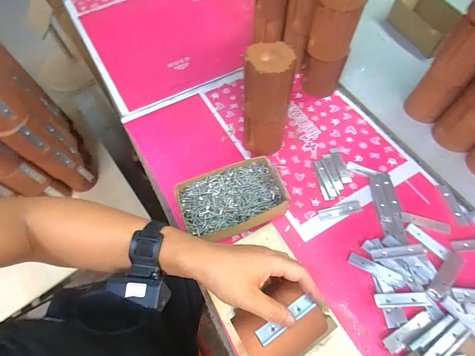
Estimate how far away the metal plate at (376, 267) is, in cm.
43.0
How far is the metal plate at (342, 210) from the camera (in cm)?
48.7
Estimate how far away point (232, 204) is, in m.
0.446
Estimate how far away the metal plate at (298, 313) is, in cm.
32.8
